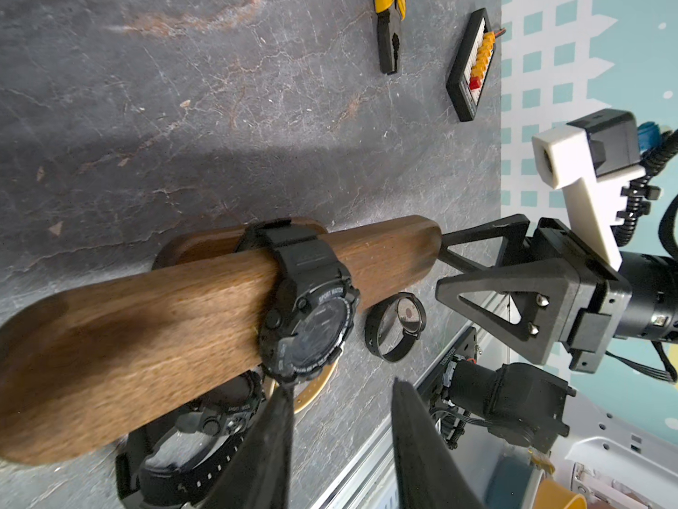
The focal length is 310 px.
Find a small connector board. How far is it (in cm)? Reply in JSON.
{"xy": [469, 69], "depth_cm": 43.4}
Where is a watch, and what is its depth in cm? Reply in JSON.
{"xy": [307, 320], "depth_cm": 13.0}
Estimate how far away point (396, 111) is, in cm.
34.4
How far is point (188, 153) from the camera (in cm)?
18.9
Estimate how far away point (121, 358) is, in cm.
9.7
